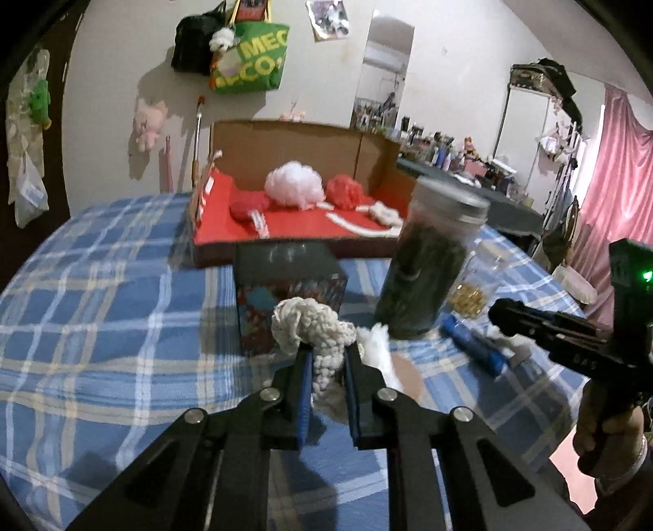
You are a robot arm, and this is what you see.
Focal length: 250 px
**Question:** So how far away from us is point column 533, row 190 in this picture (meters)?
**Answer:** Approx. 1.324 m

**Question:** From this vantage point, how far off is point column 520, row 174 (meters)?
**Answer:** Approx. 1.347 m

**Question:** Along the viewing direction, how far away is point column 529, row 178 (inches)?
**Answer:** Approx. 50.4 in

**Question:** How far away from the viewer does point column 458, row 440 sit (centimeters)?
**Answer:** Approx. 5.2 cm

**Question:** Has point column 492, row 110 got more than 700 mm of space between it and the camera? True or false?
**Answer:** True

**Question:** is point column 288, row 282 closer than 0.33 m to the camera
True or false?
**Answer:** True

